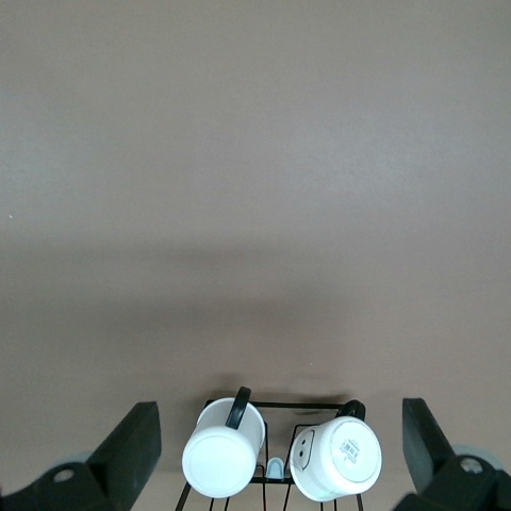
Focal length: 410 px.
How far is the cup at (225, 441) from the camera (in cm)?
50.8
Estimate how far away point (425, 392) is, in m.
0.641
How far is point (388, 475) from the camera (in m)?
0.666
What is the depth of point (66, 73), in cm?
55.6
